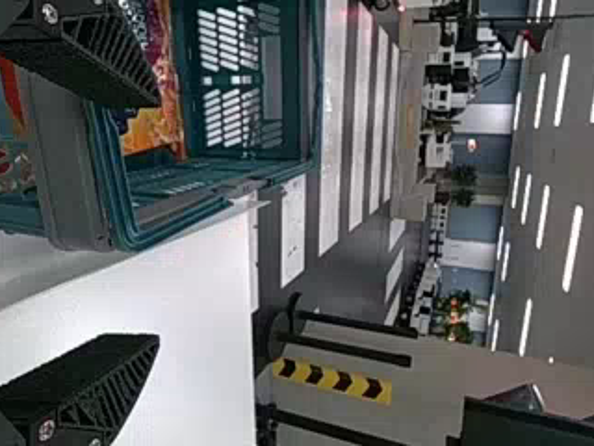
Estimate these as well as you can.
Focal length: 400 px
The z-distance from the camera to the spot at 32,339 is 33.7 centimeters.
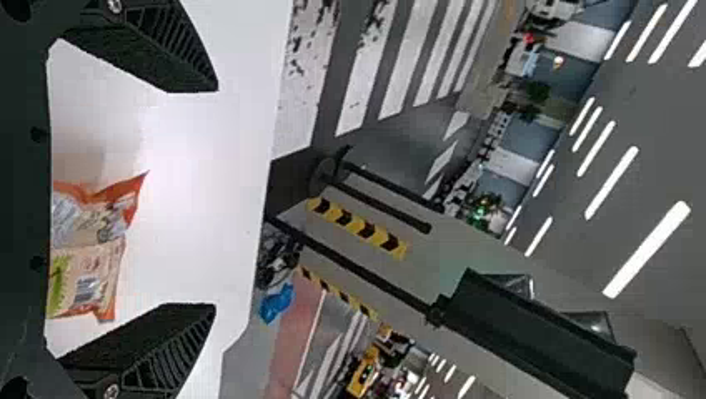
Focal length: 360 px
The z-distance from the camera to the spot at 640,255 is 351.4 centimeters.
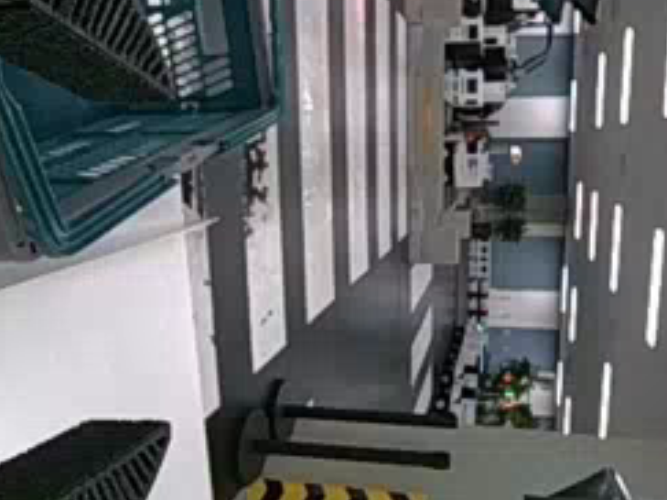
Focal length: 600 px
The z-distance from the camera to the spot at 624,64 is 795.2 centimeters.
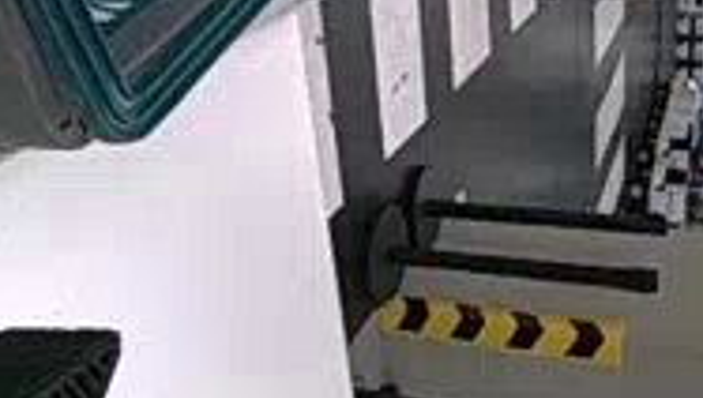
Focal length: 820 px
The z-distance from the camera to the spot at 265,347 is 62.5 centimeters.
